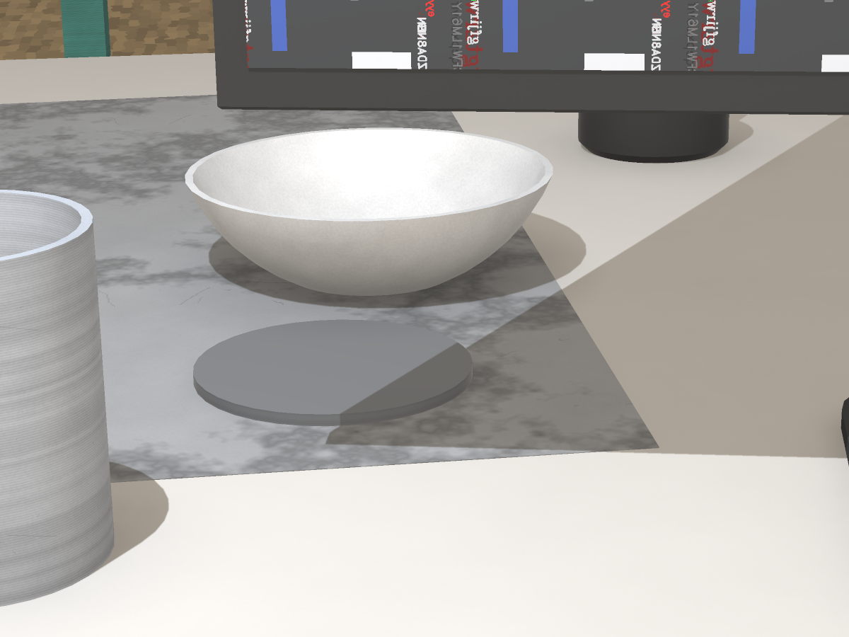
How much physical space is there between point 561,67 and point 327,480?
14.7 cm

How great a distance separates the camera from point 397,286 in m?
0.795

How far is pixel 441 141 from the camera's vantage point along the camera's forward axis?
2.897ft

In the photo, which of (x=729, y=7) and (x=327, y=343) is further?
(x=327, y=343)

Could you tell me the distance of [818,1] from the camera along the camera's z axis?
22.15 inches

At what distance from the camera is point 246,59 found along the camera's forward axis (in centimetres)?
58.5

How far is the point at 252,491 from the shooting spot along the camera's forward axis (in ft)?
2.073

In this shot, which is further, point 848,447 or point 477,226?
point 477,226

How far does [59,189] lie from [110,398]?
274 millimetres

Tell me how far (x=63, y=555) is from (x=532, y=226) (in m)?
0.367

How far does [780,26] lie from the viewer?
0.566 metres

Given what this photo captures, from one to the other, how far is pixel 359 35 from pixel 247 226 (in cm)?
21.0

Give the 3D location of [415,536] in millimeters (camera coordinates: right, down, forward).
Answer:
(-2, 61, 600)

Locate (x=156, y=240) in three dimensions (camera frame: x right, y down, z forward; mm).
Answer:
(-110, -32, 882)

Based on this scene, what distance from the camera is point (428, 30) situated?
22.68 inches

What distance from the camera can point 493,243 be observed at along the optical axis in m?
0.796

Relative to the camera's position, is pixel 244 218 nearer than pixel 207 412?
No
